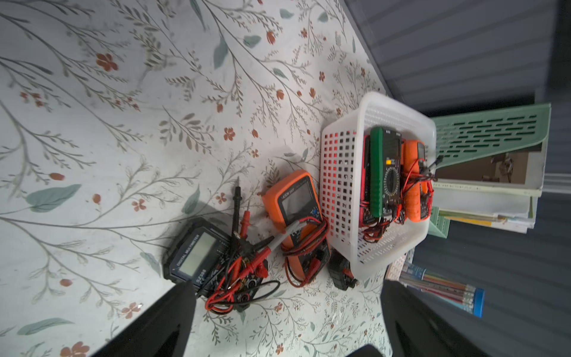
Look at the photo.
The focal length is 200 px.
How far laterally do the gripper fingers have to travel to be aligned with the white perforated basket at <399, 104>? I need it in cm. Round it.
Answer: 19 centimeters to the right.
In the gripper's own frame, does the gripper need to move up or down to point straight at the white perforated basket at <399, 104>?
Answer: Up.
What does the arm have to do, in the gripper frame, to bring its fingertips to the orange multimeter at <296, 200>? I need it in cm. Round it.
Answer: 2 centimeters to the right / 7 centimeters down / 19 centimeters forward.
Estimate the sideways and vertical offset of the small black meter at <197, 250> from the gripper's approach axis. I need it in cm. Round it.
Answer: 10 centimeters to the left / 8 centimeters down.
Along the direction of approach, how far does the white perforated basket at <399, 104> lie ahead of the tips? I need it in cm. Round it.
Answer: ~29 centimeters.
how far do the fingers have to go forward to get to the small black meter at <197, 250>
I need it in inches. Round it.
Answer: ~4 inches.
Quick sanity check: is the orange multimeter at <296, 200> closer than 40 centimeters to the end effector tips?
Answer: Yes.
